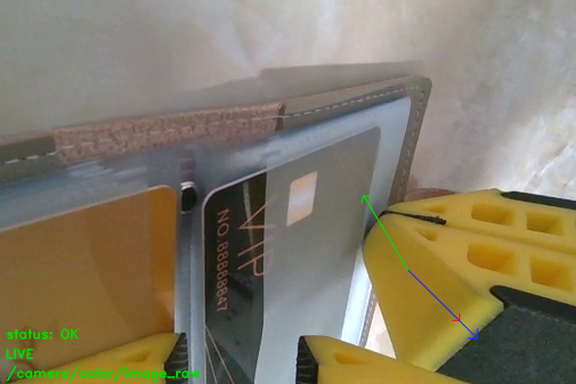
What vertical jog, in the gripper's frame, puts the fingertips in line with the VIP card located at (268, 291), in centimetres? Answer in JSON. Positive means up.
{"up_cm": 0.8}
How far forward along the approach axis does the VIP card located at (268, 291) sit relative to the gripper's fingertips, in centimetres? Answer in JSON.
{"result_cm": 1.1}
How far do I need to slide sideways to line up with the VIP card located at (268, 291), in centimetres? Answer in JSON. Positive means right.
{"right_cm": 0.6}
